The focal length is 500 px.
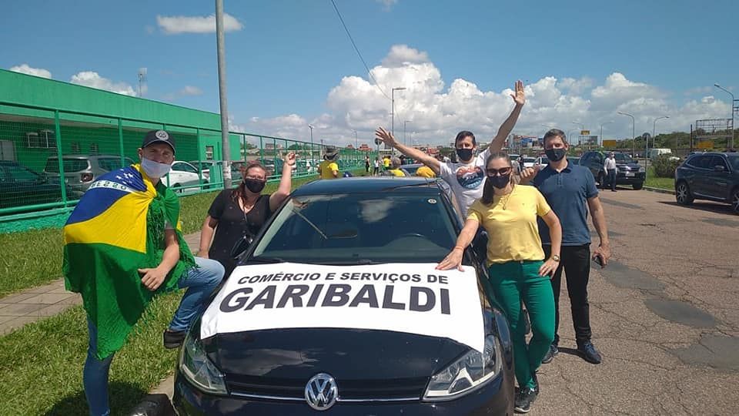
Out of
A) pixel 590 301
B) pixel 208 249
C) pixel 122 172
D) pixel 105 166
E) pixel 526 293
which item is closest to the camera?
pixel 122 172

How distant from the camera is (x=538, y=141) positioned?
66.1 m

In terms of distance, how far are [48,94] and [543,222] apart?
2489 centimetres

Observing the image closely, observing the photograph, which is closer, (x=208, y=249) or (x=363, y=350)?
(x=363, y=350)

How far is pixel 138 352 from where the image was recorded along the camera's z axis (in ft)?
13.5

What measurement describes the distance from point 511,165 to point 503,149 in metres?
1.64

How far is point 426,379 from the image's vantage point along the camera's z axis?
2240mm

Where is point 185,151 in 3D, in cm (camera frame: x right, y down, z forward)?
(-752, -232, 2042)

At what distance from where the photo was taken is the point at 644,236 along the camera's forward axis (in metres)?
10.1

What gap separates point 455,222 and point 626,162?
76.6 feet

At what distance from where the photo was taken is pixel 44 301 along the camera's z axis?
5.62 metres

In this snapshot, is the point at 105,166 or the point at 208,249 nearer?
the point at 208,249

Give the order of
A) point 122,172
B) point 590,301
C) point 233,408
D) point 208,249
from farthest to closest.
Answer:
point 590,301 → point 208,249 → point 122,172 → point 233,408

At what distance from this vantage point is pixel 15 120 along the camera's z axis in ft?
30.7

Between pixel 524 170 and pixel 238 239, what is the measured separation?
2378 mm

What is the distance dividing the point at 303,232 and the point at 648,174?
34413mm

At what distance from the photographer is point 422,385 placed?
2.23 meters

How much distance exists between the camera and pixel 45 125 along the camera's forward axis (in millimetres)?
10266

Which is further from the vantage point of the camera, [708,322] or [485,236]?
[708,322]

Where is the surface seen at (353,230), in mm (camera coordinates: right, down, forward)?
(-112, 161, 3537)

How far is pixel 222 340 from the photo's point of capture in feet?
8.16

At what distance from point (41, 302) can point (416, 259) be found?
471 centimetres

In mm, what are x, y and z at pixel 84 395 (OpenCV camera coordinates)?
(-1984, 1304, 3467)
